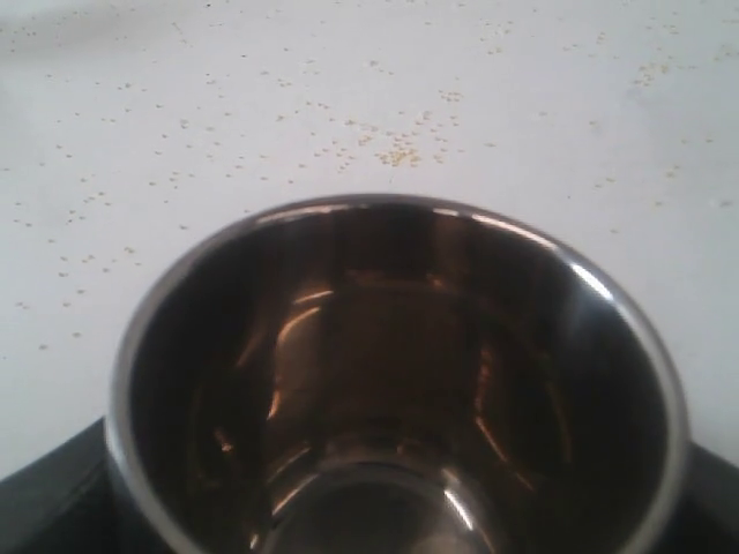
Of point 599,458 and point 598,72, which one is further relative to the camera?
point 598,72

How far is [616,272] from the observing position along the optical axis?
16.4 cm

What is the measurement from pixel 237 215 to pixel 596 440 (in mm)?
154

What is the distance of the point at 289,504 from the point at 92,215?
0.149 meters

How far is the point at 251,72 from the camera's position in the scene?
0.931 feet

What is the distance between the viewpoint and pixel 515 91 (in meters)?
0.236

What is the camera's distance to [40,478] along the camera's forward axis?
0.075m

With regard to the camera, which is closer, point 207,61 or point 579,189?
point 579,189

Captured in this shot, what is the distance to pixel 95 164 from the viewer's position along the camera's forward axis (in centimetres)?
24.8

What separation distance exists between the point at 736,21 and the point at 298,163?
0.653 ft

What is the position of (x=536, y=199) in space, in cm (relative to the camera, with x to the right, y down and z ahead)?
(5.6, -1.8, 19.0)

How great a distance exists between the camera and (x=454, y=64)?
0.848ft

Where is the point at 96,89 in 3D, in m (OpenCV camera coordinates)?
(-0.140, -0.084, 0.297)

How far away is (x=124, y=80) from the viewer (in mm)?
299

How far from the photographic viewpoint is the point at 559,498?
95 millimetres

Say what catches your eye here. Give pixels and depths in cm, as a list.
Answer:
- cup [394, 381]: 12.4 cm

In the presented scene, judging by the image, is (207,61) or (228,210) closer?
(228,210)
